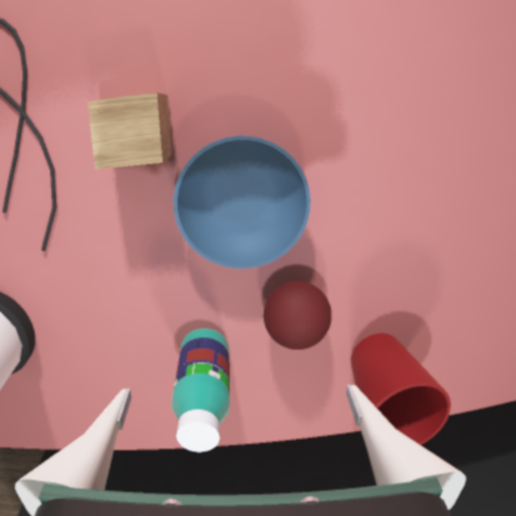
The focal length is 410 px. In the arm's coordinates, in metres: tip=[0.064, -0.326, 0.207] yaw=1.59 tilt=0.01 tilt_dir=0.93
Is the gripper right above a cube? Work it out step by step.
Cube: pixel (130, 130)
Where the gripper would land: (233, 237)
Gap right in the image ≈ -0.067 m
Gap up in the image ≈ 0.090 m
Image right, in the arm's axes = (cos(yaw), sin(yaw)) = (cos(1.59), sin(1.59)) = (-0.019, 1.000)
Image up, in the arm's axes = (-sin(yaw), cos(yaw)) = (-1.000, -0.019)
Move = gap right × image right + gap up × image up = -0.067 × (-0.019, 1.000) + 0.090 × (-1.000, -0.019) = (-0.089, -0.069) m
New position = tip + move = (0.064, -0.326) + (-0.089, -0.069) = (-0.025, -0.395) m
Distance to move = √((-0.089)² + (-0.069)²) = 0.113 m
Lined up (within 0.02 m)? 0.113 ≥ 0.02, so no
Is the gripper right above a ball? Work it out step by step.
Ball: pixel (297, 315)
Where the gripper would land: (233, 237)
Gap right in the image ≈ 0.047 m
Gap up in the image ≈ -0.048 m
Image right, in the arm's axes = (cos(yaw), sin(yaw)) = (cos(1.59), sin(1.59)) = (-0.019, 1.000)
Image up, in the arm's axes = (-sin(yaw), cos(yaw)) = (-1.000, -0.019)
Move = gap right × image right + gap up × image up = 0.047 × (-0.019, 1.000) + (-0.048) × (-1.000, -0.019) = (0.047, 0.048) m
New position = tip + move = (0.064, -0.326) + (0.047, 0.048) = (0.111, -0.278) m
Distance to move = √(0.047² + 0.048²) = 0.067 m
Lined up (within 0.02 m)? 0.067 ≥ 0.02, so no
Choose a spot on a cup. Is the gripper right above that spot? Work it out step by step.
Cup: pixel (394, 374)
Where the gripper would land: (233, 237)
Gap right in the image ≈ 0.125 m
Gap up in the image ≈ -0.092 m
Image right, in the arm's axes = (cos(yaw), sin(yaw)) = (cos(1.59), sin(1.59)) = (-0.019, 1.000)
Image up, in the arm's axes = (-sin(yaw), cos(yaw)) = (-1.000, -0.019)
Move = gap right × image right + gap up × image up = 0.125 × (-0.019, 1.000) + (-0.092) × (-1.000, -0.019) = (0.090, 0.127) m
New position = tip + move = (0.064, -0.326) + (0.090, 0.127) = (0.154, -0.199) m
Distance to move = √(0.090² + 0.127²) = 0.156 m
Lined up (within 0.02 m)? 0.156 ≥ 0.02, so no
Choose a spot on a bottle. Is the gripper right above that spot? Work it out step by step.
Bottle: pixel (201, 389)
Where the gripper would land: (233, 237)
Gap right in the image ≈ -0.027 m
Gap up in the image ≈ -0.091 m
Image right, in the arm's axes = (cos(yaw), sin(yaw)) = (cos(1.59), sin(1.59)) = (-0.019, 1.000)
Image up, in the arm's axes = (-sin(yaw), cos(yaw)) = (-1.000, -0.019)
Move = gap right × image right + gap up × image up = -0.027 × (-0.019, 1.000) + (-0.091) × (-1.000, -0.019) = (0.092, -0.025) m
New position = tip + move = (0.064, -0.326) + (0.092, -0.025) = (0.156, -0.351) m
Distance to move = √(0.092² + (-0.025)²) = 0.095 m
Lined up (within 0.02 m)? 0.095 ≥ 0.02, so no
